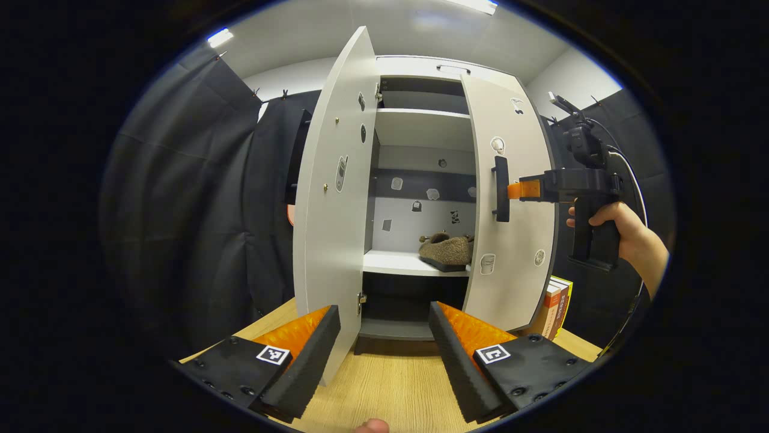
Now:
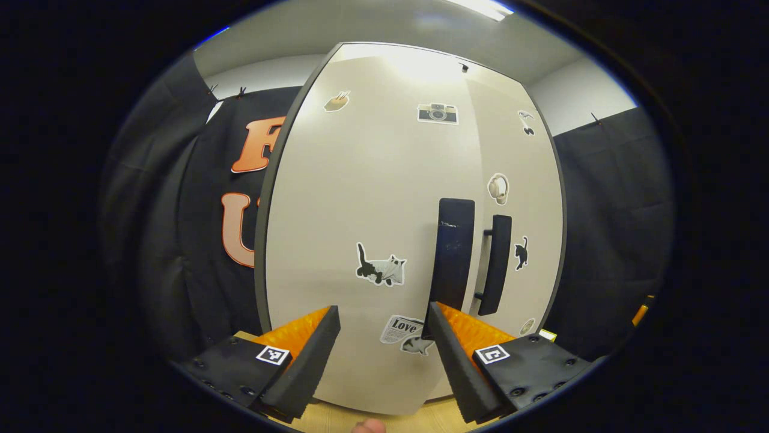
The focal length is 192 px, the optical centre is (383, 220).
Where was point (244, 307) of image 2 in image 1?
hidden
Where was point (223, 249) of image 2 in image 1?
[288, 226]
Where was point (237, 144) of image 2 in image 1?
[291, 138]
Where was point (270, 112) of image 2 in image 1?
hidden
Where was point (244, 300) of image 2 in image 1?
hidden
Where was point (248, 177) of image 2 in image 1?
hidden
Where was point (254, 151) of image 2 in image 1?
hidden
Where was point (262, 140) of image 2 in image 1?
hidden
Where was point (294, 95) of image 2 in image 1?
hidden
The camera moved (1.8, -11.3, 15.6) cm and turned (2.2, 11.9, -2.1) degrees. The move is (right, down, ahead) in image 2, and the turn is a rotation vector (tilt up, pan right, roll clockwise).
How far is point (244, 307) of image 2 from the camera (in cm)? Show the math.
Match in image 1: hidden, so can't triangulate
Depth ≈ 61.0 cm
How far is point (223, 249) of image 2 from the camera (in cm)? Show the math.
Match in image 1: (288, 226)
Lens distortion: too large to triangulate
Depth ≈ 59.4 cm
